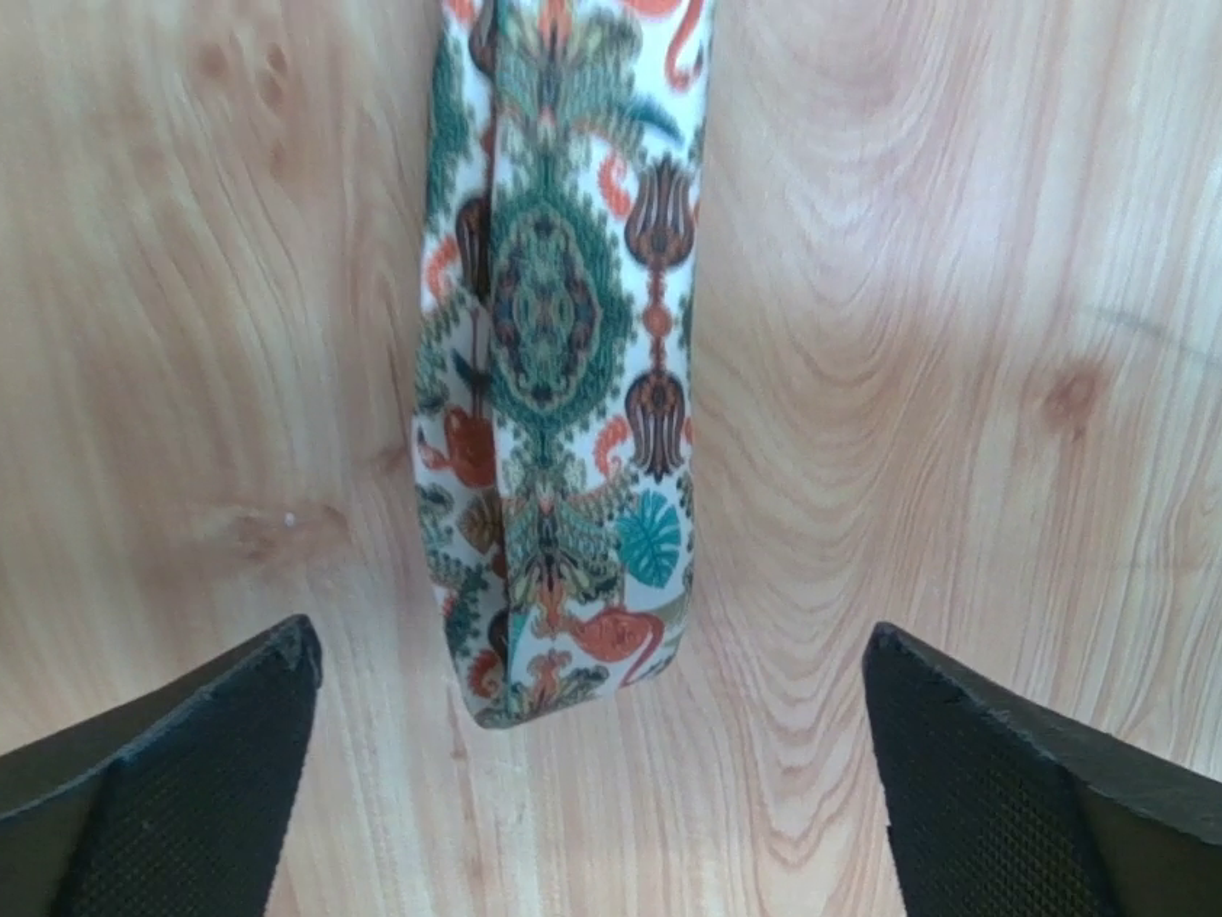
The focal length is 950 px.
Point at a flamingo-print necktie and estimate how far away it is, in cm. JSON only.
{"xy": [566, 92], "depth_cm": 14.5}
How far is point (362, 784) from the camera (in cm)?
23.2
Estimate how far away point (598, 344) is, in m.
0.153
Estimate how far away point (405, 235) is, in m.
0.178
